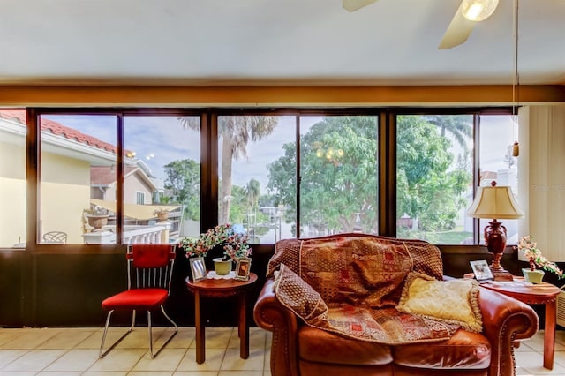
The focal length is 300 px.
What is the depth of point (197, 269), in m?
2.535
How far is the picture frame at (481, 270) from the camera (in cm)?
251.8
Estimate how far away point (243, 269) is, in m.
2.547
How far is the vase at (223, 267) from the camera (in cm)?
261.9
